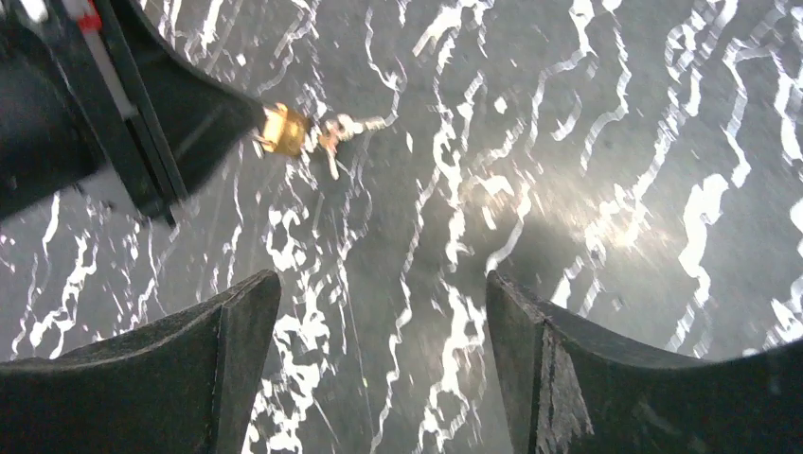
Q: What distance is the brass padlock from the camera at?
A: Roughly 26.1 cm
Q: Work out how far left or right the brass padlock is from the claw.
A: Left 6.5 cm
